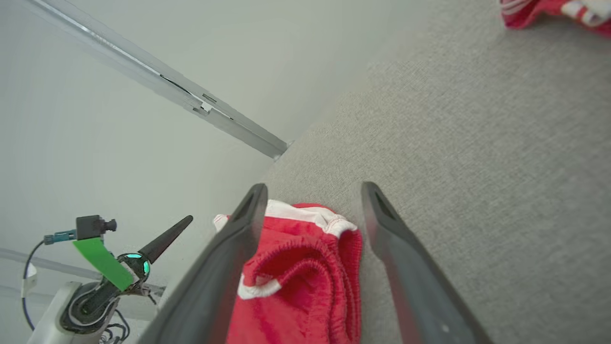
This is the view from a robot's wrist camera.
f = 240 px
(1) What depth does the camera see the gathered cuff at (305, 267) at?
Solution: about 0.159 m
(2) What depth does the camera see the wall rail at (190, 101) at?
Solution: about 0.606 m
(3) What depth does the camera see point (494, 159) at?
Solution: about 0.134 m
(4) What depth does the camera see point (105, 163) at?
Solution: about 0.692 m
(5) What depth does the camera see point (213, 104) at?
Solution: about 0.622 m
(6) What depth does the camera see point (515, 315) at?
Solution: about 0.100 m
